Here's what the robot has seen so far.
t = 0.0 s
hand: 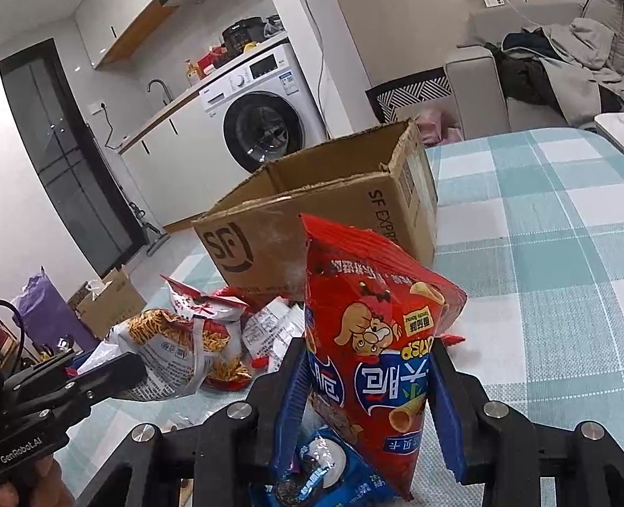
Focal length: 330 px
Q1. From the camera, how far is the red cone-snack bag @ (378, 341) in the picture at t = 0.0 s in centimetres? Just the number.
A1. 9.6

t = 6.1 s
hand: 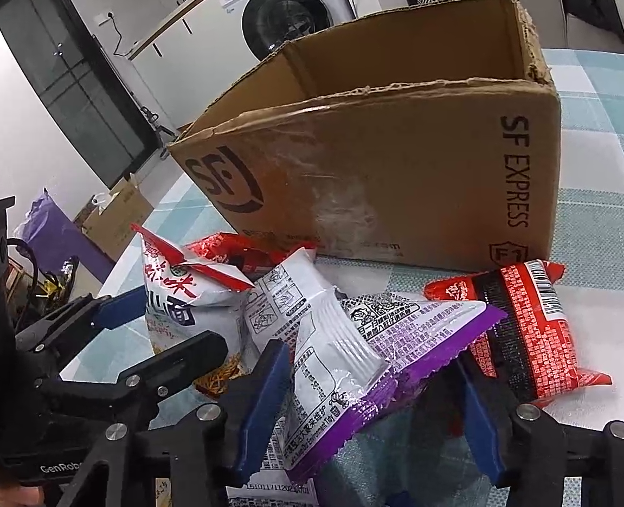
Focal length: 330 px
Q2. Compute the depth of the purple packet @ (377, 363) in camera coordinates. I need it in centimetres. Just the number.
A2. 9.6

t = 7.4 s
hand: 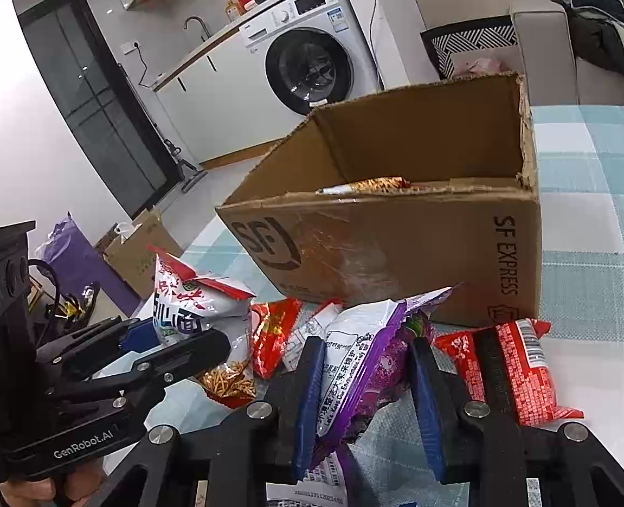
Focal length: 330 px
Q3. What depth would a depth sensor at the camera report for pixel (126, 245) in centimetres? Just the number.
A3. 152.8

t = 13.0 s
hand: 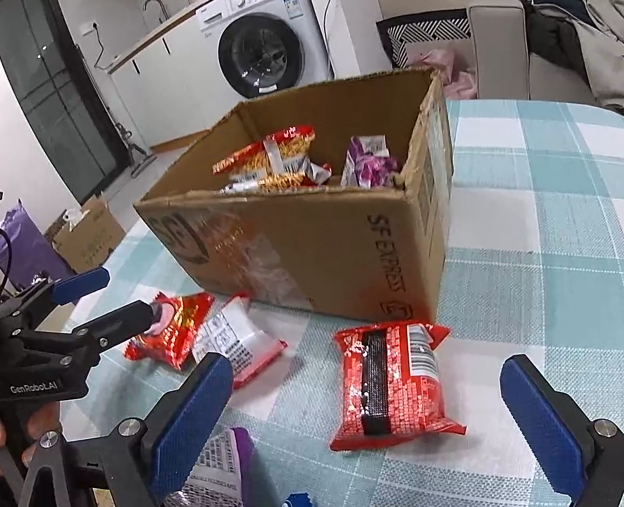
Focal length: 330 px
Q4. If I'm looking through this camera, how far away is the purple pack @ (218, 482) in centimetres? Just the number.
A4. 13.9

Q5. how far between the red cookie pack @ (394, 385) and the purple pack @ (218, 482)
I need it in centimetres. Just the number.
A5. 10.8

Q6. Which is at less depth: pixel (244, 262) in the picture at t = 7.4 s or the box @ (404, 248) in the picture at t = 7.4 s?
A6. box @ (404, 248) in the picture at t = 7.4 s

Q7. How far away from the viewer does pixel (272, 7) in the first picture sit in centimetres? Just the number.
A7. 211.0

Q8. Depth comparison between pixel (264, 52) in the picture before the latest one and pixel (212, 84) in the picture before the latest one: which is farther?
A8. pixel (212, 84) in the picture before the latest one

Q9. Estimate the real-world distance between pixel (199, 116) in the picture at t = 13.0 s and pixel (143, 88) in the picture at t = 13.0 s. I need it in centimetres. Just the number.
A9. 67.7

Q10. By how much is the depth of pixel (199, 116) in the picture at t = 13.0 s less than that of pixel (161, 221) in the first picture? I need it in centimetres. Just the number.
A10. 82.4

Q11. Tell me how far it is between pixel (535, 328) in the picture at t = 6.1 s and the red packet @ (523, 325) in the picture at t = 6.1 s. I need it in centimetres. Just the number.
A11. 0.5

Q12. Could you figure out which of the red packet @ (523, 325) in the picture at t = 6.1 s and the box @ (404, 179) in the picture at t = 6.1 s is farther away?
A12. box

